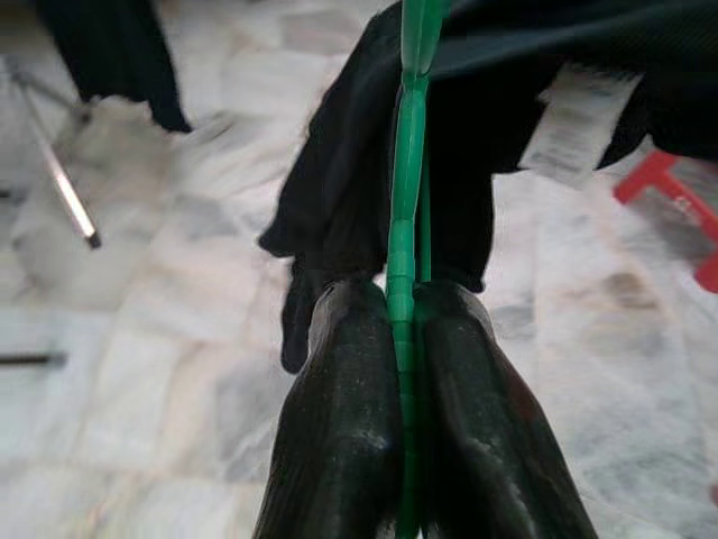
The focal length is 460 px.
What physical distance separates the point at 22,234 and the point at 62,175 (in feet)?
0.700

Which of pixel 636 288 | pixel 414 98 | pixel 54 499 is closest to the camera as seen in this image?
pixel 414 98

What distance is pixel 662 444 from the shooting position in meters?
0.880

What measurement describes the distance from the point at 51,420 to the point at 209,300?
1.176 feet

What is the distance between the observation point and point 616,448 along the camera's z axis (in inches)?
34.38

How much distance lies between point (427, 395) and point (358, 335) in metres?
0.013

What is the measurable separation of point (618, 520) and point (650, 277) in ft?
1.815

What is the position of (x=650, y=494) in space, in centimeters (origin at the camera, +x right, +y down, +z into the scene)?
(52.8, 42.0, 83.6)

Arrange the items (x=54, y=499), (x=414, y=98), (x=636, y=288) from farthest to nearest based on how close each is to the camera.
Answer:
1. (x=636, y=288)
2. (x=54, y=499)
3. (x=414, y=98)

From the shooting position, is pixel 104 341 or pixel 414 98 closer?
pixel 414 98

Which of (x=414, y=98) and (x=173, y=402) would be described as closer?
(x=414, y=98)

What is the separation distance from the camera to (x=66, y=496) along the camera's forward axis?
0.790 metres

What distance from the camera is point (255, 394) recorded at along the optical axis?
882 millimetres

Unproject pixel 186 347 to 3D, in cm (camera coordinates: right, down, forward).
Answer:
(-36.3, 16.2, 91.9)

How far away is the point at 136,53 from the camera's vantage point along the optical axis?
87.7cm

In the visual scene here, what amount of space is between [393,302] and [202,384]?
0.893 metres

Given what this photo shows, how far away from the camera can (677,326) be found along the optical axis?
1015mm

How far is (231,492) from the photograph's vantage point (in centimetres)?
80.3

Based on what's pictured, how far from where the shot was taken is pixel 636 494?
836 mm

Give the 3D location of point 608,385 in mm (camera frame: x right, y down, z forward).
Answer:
(503, 243, 932)

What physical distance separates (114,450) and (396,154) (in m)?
0.934

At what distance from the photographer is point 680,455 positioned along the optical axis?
872mm

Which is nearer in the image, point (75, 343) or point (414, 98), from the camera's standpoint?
point (414, 98)
